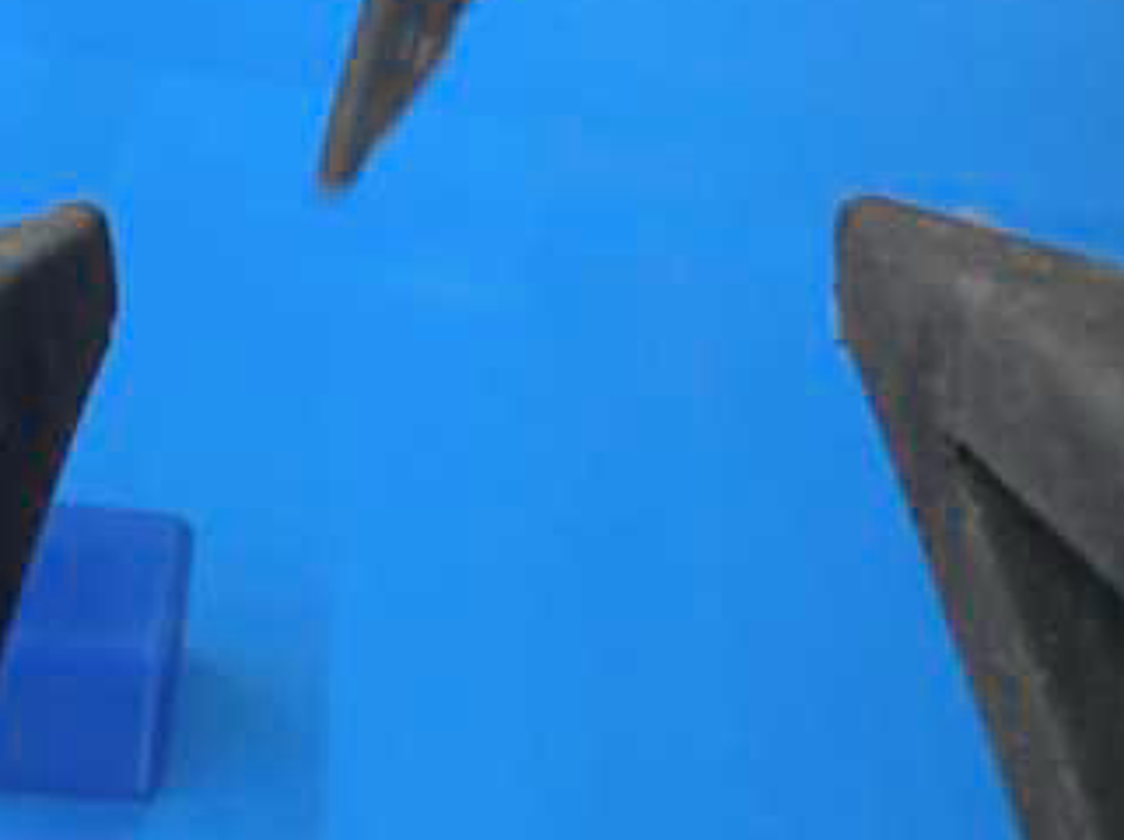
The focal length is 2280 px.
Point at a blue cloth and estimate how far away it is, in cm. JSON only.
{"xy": [569, 607], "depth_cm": 48.4}
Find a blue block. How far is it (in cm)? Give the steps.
Position in the image: (78, 708)
Edges: (60, 791), (108, 508)
Apparent size = √((108 − 60)² + (791 − 508)²) = 287 px
Real size ≈ 5.3 cm
Distance = focal length × real size ÷ apparent size = 2280 × 5.3 ÷ 287 = 42.1 cm
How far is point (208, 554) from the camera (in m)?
0.477
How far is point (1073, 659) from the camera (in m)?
0.124
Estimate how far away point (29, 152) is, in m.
0.563
